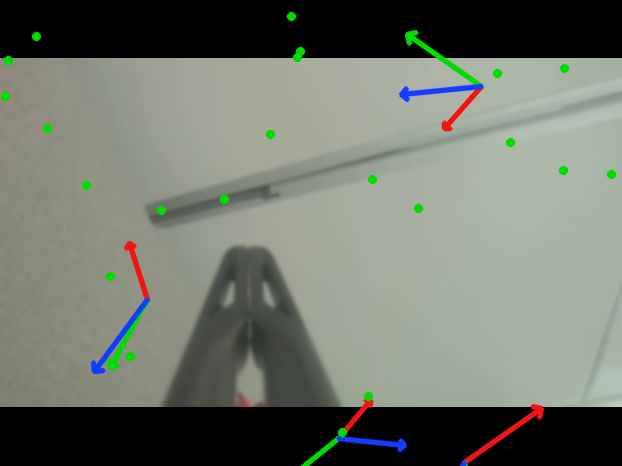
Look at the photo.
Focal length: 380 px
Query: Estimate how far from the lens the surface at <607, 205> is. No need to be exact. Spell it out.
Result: eight hundred seven millimetres
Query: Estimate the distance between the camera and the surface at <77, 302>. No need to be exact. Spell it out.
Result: two hundred forty-six millimetres
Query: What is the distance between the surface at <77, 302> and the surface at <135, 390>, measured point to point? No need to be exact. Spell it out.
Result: ninety-three millimetres
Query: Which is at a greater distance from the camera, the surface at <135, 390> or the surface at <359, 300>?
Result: the surface at <359, 300>
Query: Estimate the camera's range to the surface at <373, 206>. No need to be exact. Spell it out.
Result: seven hundred sixty-five millimetres
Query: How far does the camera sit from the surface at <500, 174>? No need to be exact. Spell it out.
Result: seven hundred forty-three millimetres
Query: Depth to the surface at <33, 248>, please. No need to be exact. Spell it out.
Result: two hundred thirteen millimetres
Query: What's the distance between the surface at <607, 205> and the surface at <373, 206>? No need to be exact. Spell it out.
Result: four hundred forty-eight millimetres
